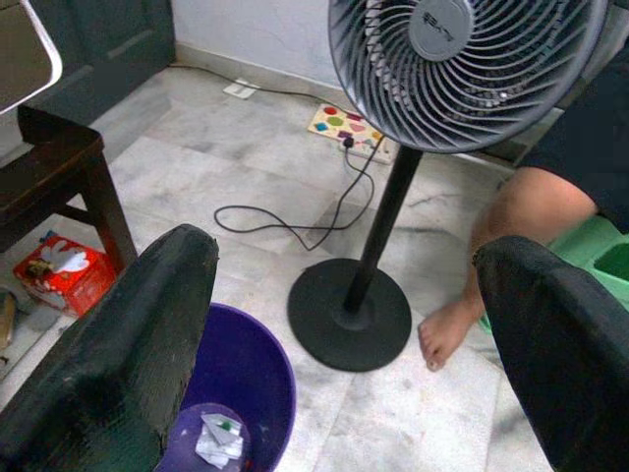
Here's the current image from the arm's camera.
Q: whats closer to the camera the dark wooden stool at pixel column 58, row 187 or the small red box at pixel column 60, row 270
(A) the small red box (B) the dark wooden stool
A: B
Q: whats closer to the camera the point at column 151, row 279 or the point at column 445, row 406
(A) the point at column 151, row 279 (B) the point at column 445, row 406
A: A
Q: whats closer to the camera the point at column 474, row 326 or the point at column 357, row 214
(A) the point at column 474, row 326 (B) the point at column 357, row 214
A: A
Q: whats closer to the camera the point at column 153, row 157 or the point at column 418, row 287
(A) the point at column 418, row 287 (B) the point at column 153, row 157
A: A
